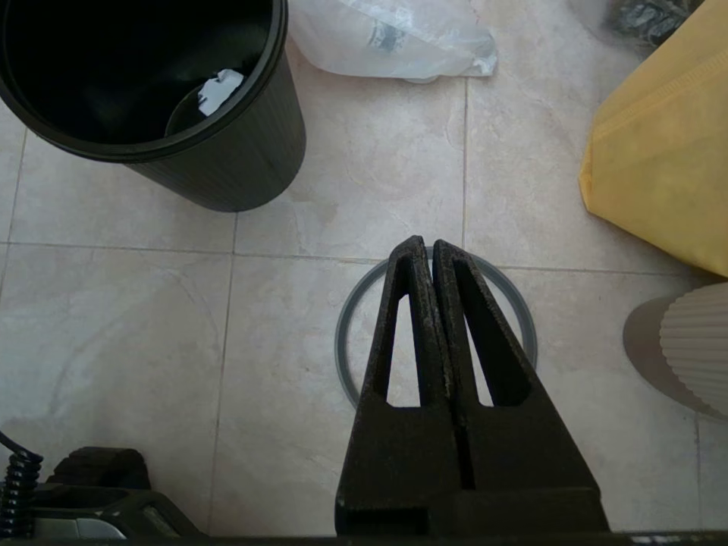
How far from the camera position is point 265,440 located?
0.62m

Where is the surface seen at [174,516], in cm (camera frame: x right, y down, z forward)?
(-17.3, 22.3, 44.9)

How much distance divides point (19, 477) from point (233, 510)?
0.29m

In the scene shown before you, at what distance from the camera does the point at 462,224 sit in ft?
2.11

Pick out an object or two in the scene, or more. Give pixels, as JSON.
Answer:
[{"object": "hoop", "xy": [352, 363]}]

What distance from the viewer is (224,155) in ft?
1.50

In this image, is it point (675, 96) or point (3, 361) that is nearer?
point (675, 96)

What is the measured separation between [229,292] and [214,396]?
0.442ft

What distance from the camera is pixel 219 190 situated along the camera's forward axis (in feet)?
1.78

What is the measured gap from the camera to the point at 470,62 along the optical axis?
0.63 meters

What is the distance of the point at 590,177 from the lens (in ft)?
2.04

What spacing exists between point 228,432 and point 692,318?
555 millimetres

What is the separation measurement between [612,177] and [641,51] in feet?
0.75

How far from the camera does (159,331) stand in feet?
2.12

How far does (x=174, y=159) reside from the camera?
41.8cm

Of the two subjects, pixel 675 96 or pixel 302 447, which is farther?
pixel 302 447

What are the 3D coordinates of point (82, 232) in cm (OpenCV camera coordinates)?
(-38.2, -5.5, 67.5)
